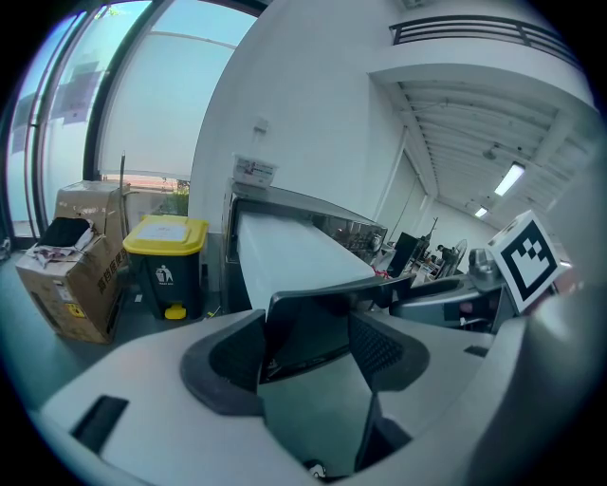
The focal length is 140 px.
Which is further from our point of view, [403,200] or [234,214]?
[403,200]

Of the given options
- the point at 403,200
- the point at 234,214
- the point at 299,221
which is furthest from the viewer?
the point at 403,200

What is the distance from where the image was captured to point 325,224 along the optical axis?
1.103 feet

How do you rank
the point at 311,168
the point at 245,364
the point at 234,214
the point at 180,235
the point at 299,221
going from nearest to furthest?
the point at 245,364, the point at 234,214, the point at 299,221, the point at 180,235, the point at 311,168

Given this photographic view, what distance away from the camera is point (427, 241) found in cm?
287.5

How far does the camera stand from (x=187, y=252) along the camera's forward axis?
49.6 centimetres

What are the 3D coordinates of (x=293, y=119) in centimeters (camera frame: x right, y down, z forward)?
(-8.6, -88.9, 85.2)

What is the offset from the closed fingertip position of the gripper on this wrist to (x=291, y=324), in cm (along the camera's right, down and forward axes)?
(-1.7, 0.2, -2.3)

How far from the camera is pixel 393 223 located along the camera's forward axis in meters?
2.991

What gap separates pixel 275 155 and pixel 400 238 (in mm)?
2864

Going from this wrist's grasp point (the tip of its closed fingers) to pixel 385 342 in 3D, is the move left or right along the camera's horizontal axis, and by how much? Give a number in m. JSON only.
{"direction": "right", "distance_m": 0.029}

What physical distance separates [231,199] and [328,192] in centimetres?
123.0

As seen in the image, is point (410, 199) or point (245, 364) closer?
point (245, 364)

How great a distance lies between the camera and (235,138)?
73.1cm

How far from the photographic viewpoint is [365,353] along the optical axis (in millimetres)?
65

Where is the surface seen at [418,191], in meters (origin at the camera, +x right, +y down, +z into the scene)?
(3.146, -1.390, 3.243)

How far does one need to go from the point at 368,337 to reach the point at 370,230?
1.430 ft

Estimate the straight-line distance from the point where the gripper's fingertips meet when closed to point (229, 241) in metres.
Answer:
0.220

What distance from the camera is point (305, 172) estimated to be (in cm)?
111.6

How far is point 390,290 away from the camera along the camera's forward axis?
11.9 centimetres

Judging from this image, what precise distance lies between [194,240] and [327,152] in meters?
1.196

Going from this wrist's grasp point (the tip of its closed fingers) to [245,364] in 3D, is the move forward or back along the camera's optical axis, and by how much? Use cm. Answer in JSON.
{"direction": "back", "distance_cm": 5.1}

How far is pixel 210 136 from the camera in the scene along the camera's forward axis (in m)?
0.639

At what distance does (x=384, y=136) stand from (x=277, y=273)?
84.27 inches

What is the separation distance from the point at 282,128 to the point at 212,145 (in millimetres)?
482

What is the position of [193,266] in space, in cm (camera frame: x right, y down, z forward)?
(-51.2, 11.4, 54.9)

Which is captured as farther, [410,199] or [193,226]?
[410,199]
